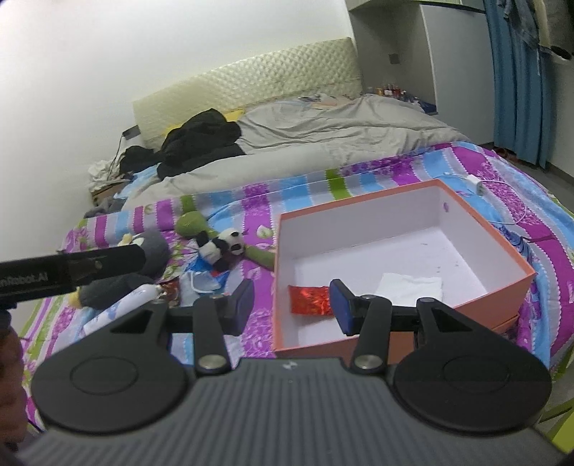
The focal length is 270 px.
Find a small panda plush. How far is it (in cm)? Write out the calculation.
Location: (222, 251)
Endpoints: (205, 260), (234, 229)
Size in the image = sqrt((234 - 205)^2 + (260 - 229)^2) = 42 px
Real size ≈ 9.6 cm
Distance = focal length * real size / size in the image = 270 * 9.6 / 42 = 61.7 cm
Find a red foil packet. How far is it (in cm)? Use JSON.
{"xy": [307, 300], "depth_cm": 42.8}
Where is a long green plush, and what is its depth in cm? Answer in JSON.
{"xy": [192, 222], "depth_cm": 74.8}
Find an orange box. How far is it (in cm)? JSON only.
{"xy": [415, 230], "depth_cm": 52.9}
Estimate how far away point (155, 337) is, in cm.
6.8
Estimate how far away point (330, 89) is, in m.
1.842
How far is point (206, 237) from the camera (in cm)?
57.2
